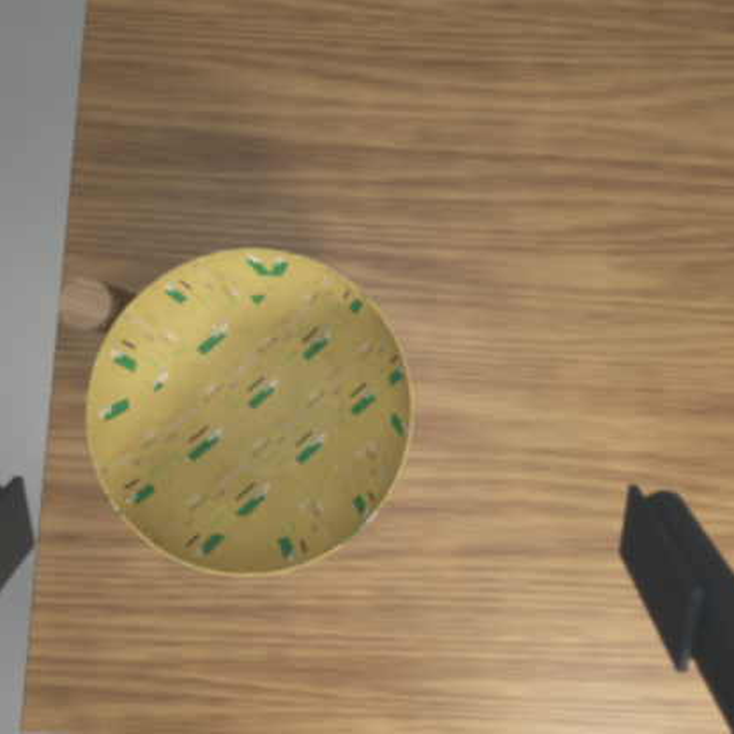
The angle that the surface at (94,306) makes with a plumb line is 90°.
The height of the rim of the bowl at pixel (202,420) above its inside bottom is 80 millimeters.
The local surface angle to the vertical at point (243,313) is 47°.
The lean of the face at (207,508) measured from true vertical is 39°.
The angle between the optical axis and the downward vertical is 1°.
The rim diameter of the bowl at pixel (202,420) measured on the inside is 195 millimeters.
